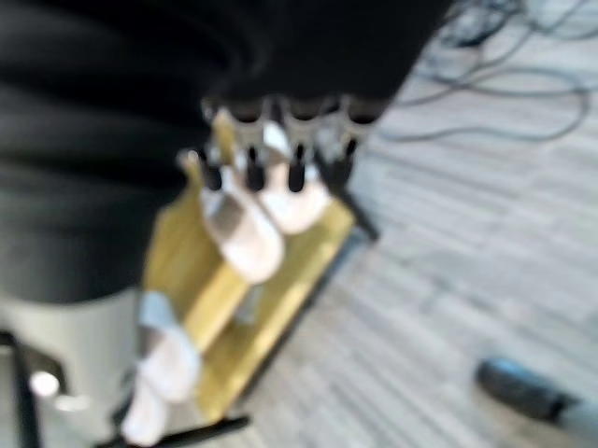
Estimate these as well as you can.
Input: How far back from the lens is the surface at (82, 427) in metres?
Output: 0.138 metres.
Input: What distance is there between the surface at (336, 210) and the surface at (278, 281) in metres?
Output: 0.209 metres.
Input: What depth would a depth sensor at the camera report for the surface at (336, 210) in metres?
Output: 0.656 metres.
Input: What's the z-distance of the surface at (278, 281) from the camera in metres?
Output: 0.681 metres.
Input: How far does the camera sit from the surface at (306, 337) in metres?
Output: 0.724 metres.
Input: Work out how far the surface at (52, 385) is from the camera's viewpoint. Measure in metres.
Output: 0.111 metres.
